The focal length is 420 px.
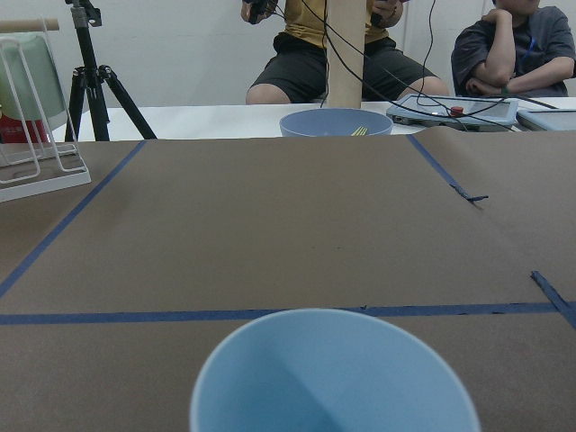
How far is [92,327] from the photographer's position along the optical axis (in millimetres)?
278

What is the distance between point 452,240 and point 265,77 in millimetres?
1133

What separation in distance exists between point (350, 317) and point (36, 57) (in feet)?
1.515

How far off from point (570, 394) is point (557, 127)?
2.791ft

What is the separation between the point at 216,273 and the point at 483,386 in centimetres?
19.8

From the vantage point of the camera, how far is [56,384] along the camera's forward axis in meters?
0.238

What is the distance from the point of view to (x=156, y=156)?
57.4 centimetres

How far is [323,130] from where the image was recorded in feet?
2.627

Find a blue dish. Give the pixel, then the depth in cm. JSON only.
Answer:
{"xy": [336, 122], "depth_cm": 80.8}

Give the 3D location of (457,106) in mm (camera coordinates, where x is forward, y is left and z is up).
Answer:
(997, -403, 266)

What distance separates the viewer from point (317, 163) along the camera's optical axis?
1.760 ft

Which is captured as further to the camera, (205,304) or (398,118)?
(398,118)

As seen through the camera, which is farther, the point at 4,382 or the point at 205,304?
the point at 205,304

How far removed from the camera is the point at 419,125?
1045 millimetres

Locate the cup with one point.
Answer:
(334, 379)

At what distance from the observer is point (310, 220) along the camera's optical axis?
15.80 inches

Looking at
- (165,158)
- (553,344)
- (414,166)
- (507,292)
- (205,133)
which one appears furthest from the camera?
(205,133)

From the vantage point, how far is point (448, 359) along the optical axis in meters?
0.248

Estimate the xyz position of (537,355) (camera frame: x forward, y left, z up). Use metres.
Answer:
(0.248, -0.148, -0.082)
